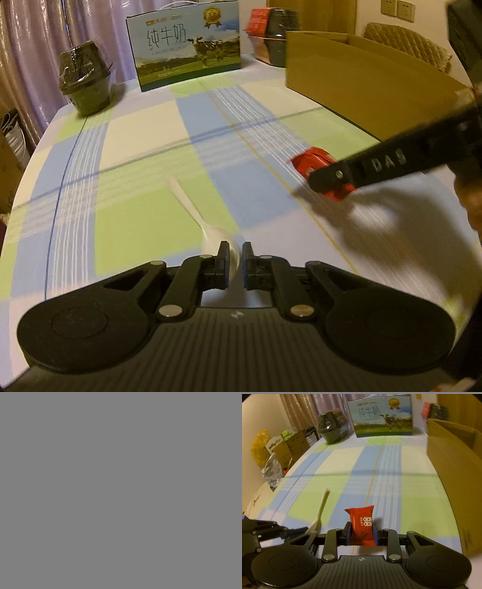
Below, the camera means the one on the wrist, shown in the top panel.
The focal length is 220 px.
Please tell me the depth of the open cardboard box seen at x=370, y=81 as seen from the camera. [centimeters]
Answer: 25.9cm
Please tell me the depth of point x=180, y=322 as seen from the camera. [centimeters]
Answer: 5.5cm
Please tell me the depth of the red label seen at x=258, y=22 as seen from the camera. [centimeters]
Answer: 49.6cm
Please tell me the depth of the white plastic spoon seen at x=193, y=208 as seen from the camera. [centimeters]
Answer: 22.8cm
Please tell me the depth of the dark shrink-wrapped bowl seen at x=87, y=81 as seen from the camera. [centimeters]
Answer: 35.7cm
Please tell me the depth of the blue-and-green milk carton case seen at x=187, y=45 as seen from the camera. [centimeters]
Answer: 44.5cm
